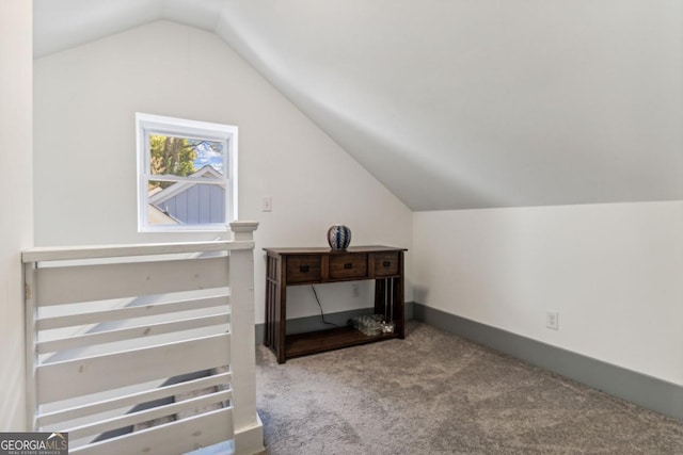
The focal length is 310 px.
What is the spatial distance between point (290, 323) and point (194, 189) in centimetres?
132

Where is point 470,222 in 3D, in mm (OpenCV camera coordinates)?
(1088, -45, 2594)

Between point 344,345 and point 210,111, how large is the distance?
2.03m

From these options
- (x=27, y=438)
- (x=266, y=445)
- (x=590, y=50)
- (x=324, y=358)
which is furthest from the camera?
(x=324, y=358)

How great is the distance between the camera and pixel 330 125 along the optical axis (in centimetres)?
252

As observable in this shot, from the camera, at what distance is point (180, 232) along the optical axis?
2.21 metres

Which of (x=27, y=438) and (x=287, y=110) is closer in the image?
(x=27, y=438)

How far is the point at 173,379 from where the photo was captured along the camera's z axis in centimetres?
200

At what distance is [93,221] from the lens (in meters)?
1.94

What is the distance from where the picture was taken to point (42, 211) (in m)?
1.81

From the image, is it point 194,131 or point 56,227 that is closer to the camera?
point 56,227

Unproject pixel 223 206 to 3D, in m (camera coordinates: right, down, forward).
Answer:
(-0.94, -0.17, 2.45)

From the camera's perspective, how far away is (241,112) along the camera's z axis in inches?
93.8

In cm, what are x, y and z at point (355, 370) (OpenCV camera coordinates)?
(9, 94, 201)

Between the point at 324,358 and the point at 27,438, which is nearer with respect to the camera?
the point at 27,438

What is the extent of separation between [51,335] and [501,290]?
2899 mm

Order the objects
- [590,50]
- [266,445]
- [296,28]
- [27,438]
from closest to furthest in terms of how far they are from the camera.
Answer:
[27,438] → [590,50] → [266,445] → [296,28]

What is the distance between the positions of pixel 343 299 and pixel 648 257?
2.06 m

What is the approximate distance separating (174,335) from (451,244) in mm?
2325

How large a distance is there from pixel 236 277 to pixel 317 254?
3.35ft

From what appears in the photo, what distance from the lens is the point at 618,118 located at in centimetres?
126

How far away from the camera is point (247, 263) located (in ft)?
4.22

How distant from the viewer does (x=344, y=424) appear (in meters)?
1.47
